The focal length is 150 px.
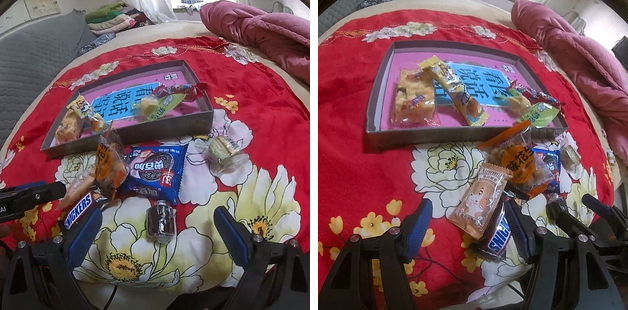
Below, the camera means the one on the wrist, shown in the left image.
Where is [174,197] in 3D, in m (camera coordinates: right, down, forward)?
(0.019, 0.043, 0.145)

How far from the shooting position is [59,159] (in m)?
0.227

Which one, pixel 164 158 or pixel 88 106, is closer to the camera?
pixel 164 158

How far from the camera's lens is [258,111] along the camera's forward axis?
20.1 centimetres

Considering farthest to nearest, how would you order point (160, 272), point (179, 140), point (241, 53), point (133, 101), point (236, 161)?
point (241, 53) > point (133, 101) > point (179, 140) > point (236, 161) > point (160, 272)

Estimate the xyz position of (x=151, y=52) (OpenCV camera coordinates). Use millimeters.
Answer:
(-15, -371, 436)

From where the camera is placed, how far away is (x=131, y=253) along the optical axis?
0.122m

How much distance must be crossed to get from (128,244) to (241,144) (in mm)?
183

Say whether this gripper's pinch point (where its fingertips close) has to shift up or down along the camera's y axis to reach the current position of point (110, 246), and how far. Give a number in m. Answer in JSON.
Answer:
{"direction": "down", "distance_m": 0.048}

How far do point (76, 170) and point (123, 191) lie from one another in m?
0.097

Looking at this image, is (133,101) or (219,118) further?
(133,101)

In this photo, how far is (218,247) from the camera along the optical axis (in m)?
0.108

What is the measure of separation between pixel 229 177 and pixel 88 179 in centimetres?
16.8

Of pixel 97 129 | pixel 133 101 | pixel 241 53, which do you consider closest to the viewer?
pixel 97 129

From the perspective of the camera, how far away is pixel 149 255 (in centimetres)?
11.8

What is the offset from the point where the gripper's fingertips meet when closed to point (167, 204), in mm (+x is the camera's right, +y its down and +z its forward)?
(7, 0, 8)

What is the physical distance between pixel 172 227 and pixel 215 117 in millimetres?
169

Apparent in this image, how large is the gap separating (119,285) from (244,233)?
0.496 feet

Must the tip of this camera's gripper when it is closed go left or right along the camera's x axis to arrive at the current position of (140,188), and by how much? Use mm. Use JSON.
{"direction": "left", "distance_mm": 21}

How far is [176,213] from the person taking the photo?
0.457 feet

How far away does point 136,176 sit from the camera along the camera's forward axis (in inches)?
6.23

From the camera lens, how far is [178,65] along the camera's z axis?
314 mm

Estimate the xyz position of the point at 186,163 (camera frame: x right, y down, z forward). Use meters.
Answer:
(0.038, 0.011, 0.173)

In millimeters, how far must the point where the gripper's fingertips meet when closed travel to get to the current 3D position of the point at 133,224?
41

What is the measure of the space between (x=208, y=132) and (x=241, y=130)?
51mm

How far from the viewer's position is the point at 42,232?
14.2cm
